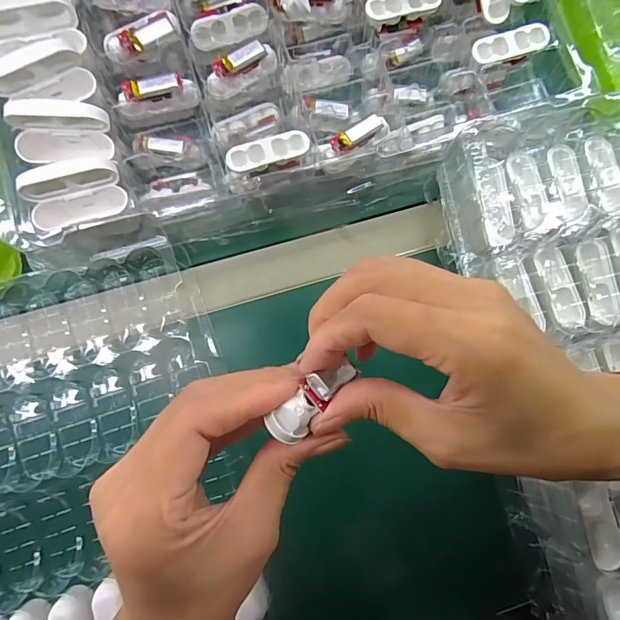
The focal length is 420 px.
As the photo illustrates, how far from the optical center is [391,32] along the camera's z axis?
36.9 cm

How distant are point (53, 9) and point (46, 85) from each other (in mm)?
56

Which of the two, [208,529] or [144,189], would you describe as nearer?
[208,529]

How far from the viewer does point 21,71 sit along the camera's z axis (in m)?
0.326

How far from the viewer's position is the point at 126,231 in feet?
1.247

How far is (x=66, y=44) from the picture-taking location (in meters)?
0.329

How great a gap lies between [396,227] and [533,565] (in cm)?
29.0

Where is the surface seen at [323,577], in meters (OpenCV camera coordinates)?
(0.013, 0.224, 0.340)

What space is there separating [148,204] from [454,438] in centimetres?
31.1

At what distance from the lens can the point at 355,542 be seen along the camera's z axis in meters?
0.351

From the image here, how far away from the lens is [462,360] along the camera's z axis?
0.134 metres

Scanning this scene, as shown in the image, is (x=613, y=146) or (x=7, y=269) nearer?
(x=613, y=146)

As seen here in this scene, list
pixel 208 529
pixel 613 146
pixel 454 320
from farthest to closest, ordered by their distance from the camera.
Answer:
pixel 613 146, pixel 208 529, pixel 454 320

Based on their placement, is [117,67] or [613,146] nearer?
[613,146]

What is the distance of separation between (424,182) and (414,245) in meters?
0.054

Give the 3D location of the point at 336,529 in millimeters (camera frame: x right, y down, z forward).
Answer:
(25, 193, 358)

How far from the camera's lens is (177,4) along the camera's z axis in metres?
0.386

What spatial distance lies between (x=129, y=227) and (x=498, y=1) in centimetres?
35.9

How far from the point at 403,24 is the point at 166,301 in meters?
0.307

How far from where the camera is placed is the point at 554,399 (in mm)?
141

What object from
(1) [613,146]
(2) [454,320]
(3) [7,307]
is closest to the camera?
(2) [454,320]

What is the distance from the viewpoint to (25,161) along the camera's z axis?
329mm

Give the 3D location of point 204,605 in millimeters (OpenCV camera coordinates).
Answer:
(-40, 114, 159)
